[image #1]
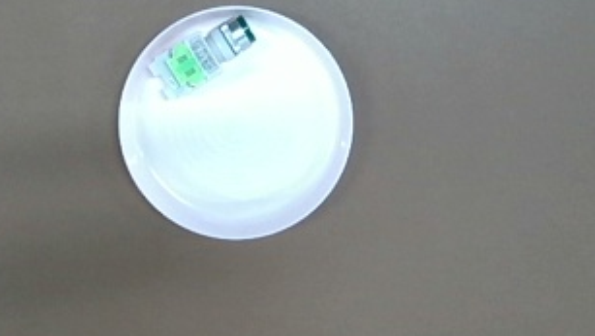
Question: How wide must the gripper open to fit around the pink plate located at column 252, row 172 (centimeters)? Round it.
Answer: 19 cm

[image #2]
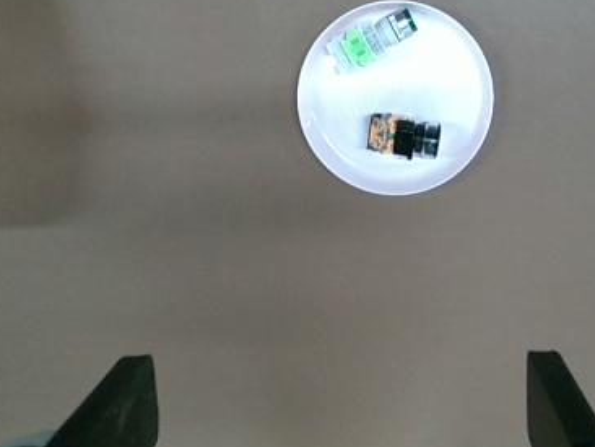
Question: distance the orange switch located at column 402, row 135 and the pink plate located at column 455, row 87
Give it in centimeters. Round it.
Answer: 7 cm

